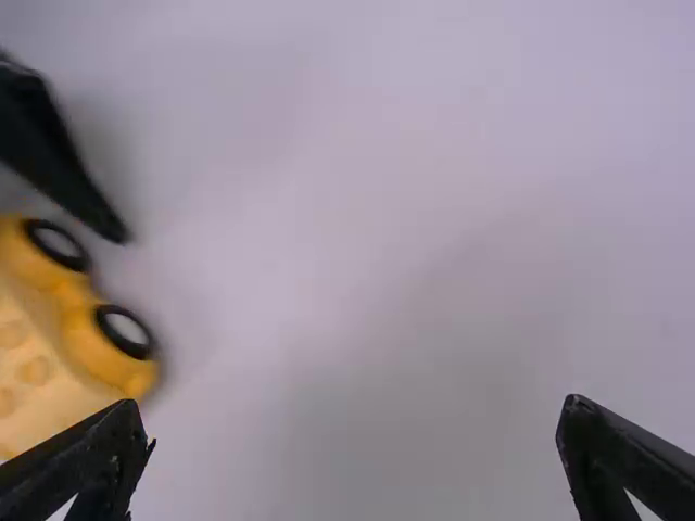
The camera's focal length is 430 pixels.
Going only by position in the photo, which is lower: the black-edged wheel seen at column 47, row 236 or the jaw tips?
The jaw tips
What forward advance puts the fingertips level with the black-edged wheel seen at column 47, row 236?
0.08 m
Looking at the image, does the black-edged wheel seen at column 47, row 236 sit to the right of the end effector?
No
